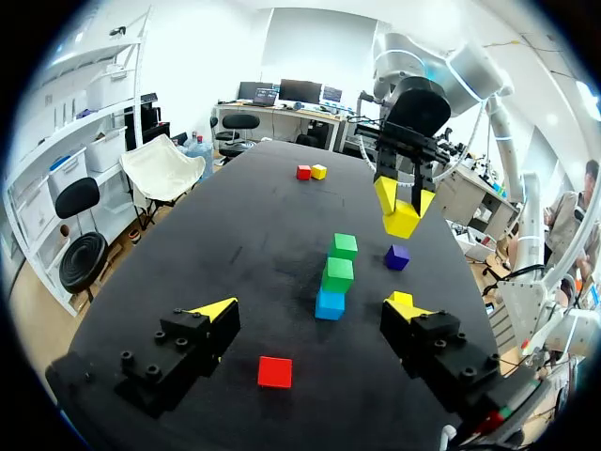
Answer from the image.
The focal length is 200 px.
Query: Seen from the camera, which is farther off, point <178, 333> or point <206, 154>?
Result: point <206, 154>
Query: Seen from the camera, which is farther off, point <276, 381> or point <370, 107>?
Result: point <370, 107>
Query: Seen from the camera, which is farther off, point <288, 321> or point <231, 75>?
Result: point <231, 75>
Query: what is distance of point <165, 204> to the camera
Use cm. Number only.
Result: 105.9
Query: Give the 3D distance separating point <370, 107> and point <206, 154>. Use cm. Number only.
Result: 229.0
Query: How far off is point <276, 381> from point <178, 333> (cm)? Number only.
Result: 12.8
